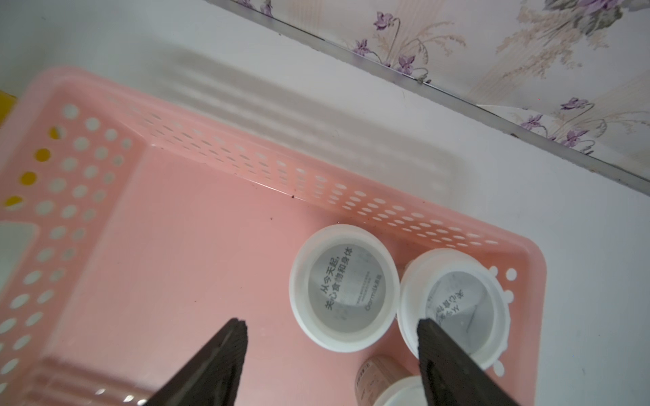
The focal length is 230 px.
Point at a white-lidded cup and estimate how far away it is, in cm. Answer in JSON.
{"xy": [344, 279], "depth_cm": 14.3}
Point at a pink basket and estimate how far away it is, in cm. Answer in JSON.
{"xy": [161, 250], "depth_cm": 20.0}
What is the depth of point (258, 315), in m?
0.200
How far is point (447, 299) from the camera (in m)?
0.149
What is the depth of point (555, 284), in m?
0.247
